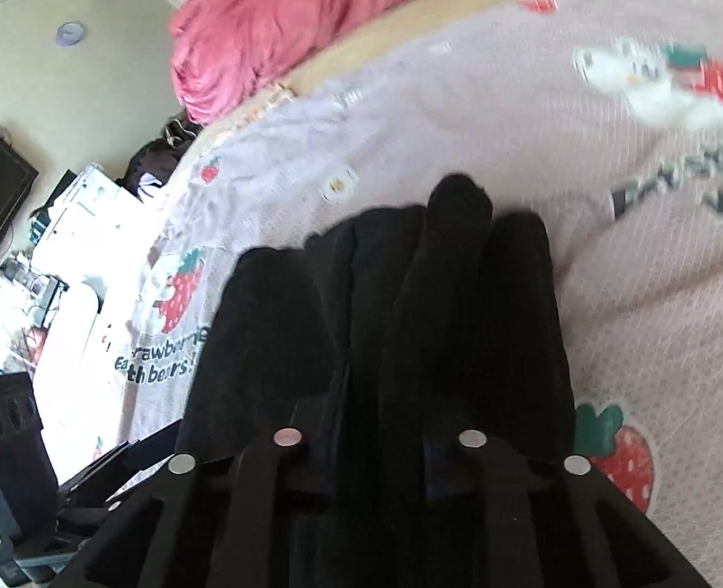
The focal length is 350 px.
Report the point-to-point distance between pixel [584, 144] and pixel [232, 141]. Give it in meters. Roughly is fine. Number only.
0.62
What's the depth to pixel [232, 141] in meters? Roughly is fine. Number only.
0.60
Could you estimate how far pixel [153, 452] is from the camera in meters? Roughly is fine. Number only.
0.19
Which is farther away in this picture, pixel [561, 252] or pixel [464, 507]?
pixel [561, 252]
